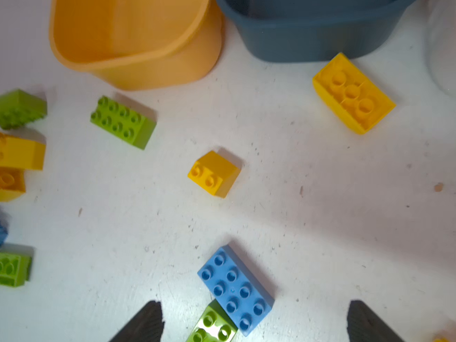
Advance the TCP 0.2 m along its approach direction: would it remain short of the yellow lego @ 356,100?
no
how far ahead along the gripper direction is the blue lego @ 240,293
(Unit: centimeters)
approx. 7.2 cm
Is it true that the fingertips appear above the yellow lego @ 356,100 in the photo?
no
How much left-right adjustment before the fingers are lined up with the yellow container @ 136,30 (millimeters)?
133 mm to the left
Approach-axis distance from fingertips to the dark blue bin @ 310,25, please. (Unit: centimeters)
approx. 13.3 cm
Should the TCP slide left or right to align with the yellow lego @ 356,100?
right
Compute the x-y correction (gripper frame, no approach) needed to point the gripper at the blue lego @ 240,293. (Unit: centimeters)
0.7 cm to the left, 7.7 cm down
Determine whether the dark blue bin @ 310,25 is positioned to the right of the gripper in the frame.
yes
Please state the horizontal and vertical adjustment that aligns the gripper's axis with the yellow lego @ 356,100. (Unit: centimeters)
9.1 cm to the right, 5.5 cm up
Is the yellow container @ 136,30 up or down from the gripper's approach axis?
up
